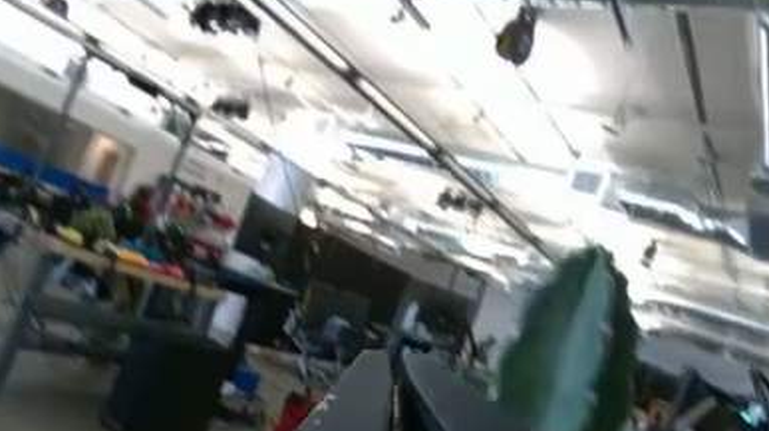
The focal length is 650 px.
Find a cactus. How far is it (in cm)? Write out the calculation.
Position in the image: (573, 356)
Endpoints: (521, 319), (633, 375)
Span in pixels = sqrt((633 - 521)^2 + (375 - 319)^2) = 125 px
True span ≈ 5.8 cm
Distance = focal length * true span / span in pixels = 650 * 5.8 / 125 = 30.2 cm
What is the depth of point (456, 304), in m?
4.675
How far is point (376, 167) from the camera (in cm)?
478.9
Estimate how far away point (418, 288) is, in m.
4.649
